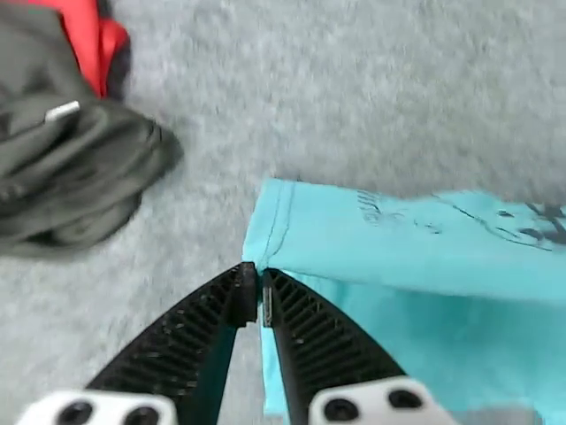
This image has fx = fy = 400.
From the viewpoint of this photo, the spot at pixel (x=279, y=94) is 26.0 centimeters away.
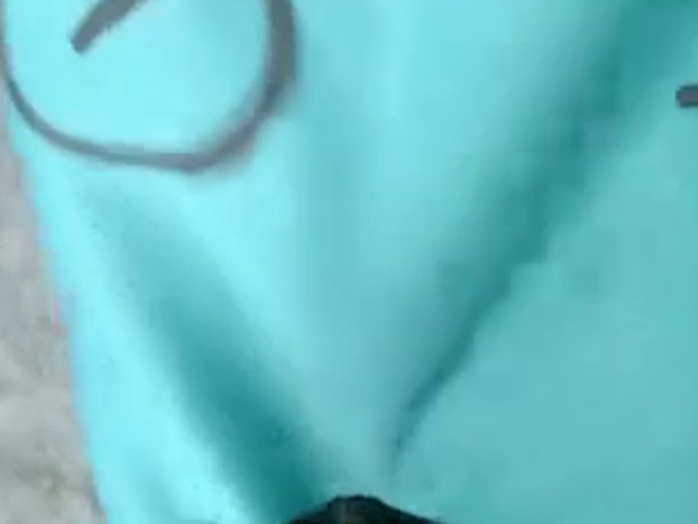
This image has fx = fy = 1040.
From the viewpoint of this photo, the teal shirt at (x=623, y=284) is 11.4 centimeters away.
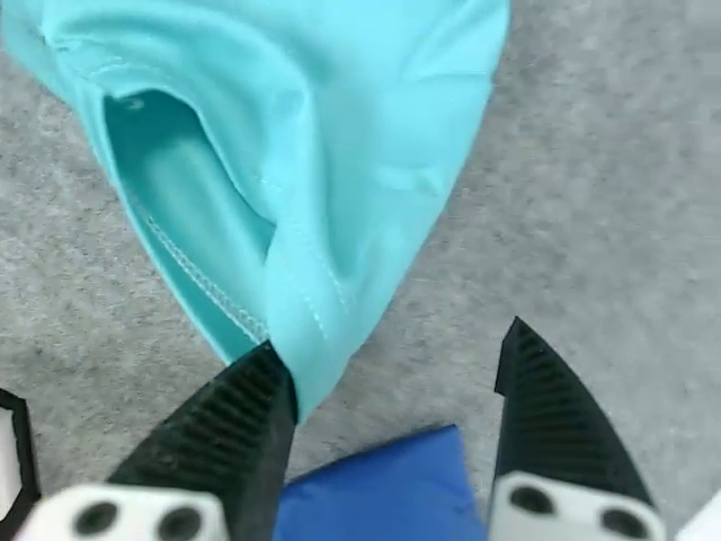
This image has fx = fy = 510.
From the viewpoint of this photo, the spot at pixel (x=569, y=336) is 30.5 centimeters away.
